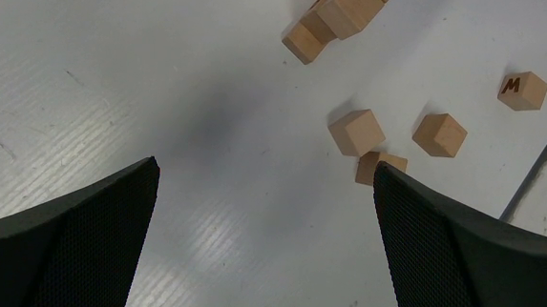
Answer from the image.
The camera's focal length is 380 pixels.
Operator: Looking at this photo, what's the depth of the plain wood block at column 352, row 6? Answer in a sentence.
Robot: In camera coordinates, the plain wood block at column 352, row 6 has a depth of 25.8 cm.
Operator: Give the lateral move that would center the gripper on the plain wood block at column 352, row 6. Answer in a sentence.
Robot: To be in line with the plain wood block at column 352, row 6, the fingertips should slide 5.5 cm to the right.
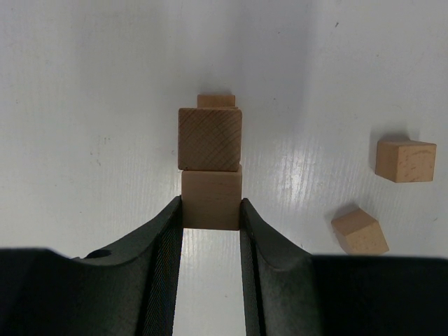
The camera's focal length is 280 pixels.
Operator: Looking at this photo, what's the depth of the plain wood block at column 206, row 101? Answer in a sentence.
Robot: In camera coordinates, the plain wood block at column 206, row 101 has a depth of 21.6 cm.
Operator: Give the lateral move that would center the gripper on the plain wood block at column 206, row 101. Answer in a sentence.
Robot: To be in line with the plain wood block at column 206, row 101, the fingertips should slide 0.9 cm to the left.
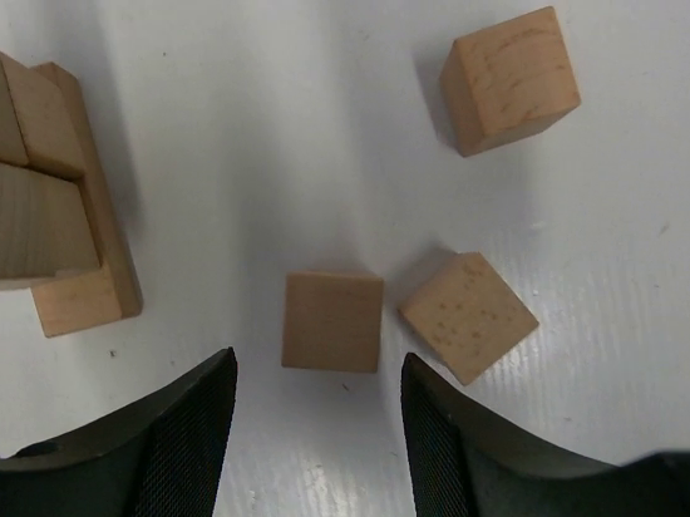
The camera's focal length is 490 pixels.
Operator: Looking at this photo, what's the depth of the plain wood block at column 43, row 118? Answer in a sentence.
Robot: In camera coordinates, the plain wood block at column 43, row 118 has a depth of 14.7 cm.
Operator: Give the lateral move that would center the gripper on the plain wood block at column 43, row 118. Answer in a sentence.
Robot: To be in line with the plain wood block at column 43, row 118, the fingertips should slide 8.4 cm to the left.
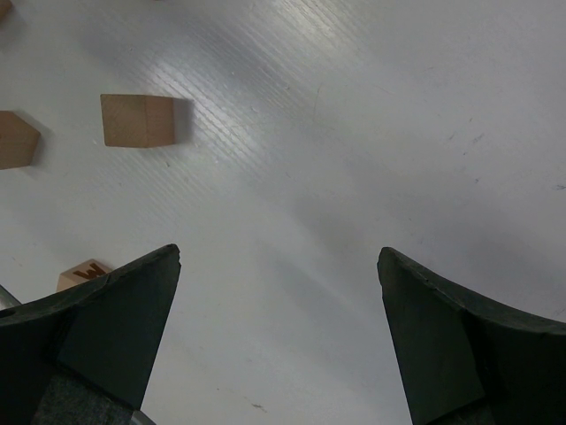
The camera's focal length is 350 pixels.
Operator: Looking at this photo, what's the depth of the wood block at column 136, row 119? Answer in a sentence.
Robot: In camera coordinates, the wood block at column 136, row 119 has a depth of 19.9 cm.
Operator: Give the lateral move that would center the gripper on the wood block at column 136, row 119. Answer in a sentence.
Robot: To be in line with the wood block at column 136, row 119, the fingertips should slide 8.4 cm to the left.
